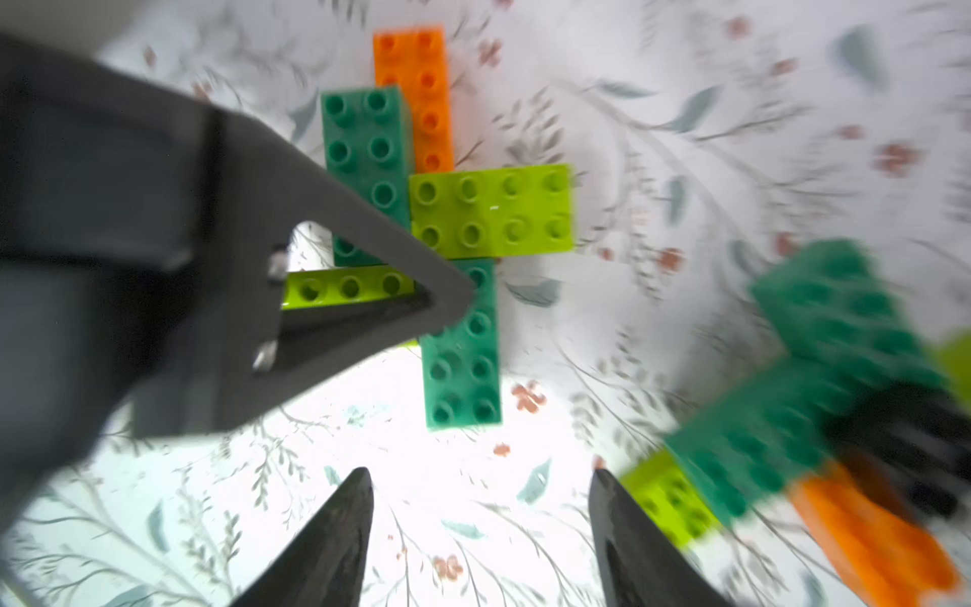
<question>Exercise: find the lateral displacement from the fingertips to the lego pinwheel @ column 457, row 231. Measure in m.</question>
<answer>left by 0.011</answer>
<question>From the camera, how far is the lego pinwheel @ column 457, row 231 in m? Digits only.</question>
<answer>0.132</answer>
<question>I'm the arm. In my wrist camera, how far is the lego pinwheel @ column 457, row 231 above or below where I'm pointing in m?</question>
<answer>up by 0.050</answer>
